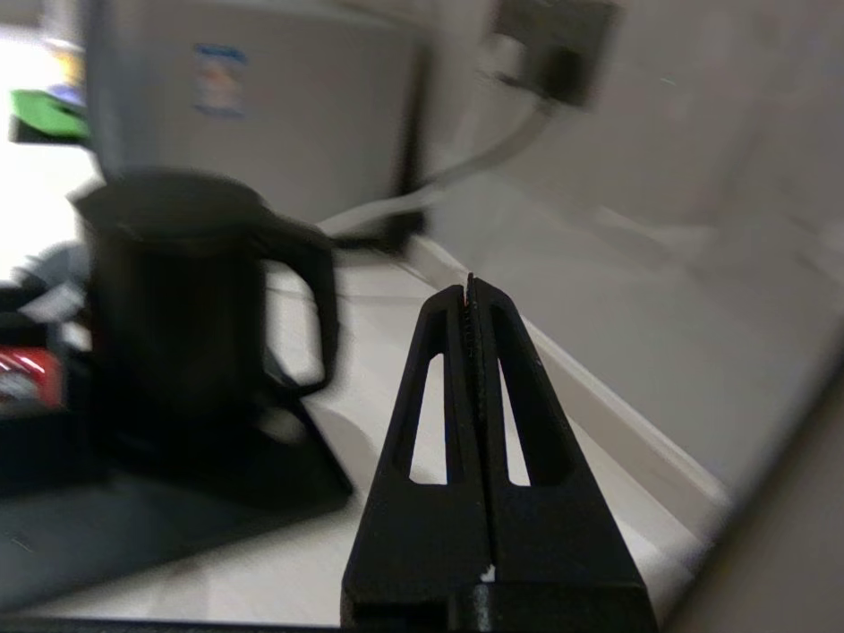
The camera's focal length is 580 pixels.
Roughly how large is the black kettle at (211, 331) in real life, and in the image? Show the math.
Real size ≈ 18.9 cm
Edge pixels: (199, 174), (220, 445)
Size in pixels = sqrt((220 - 199)^2 + (445 - 174)^2) = 272 px
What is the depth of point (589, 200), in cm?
54.5
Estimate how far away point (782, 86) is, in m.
0.39
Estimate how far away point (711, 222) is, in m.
0.45
